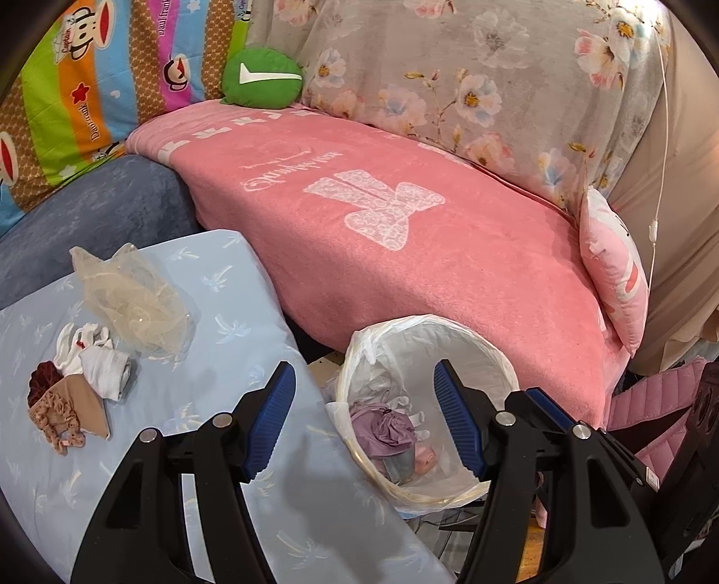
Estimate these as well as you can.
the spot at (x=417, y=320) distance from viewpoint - 36 centimetres
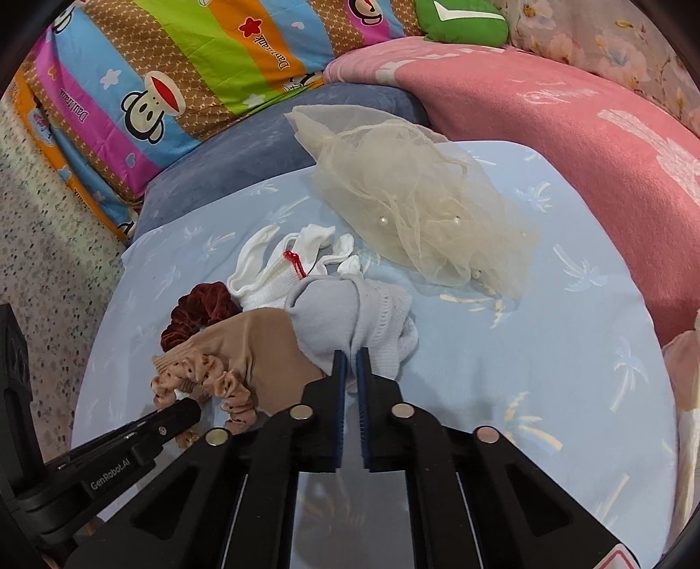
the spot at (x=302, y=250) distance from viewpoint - 19 centimetres
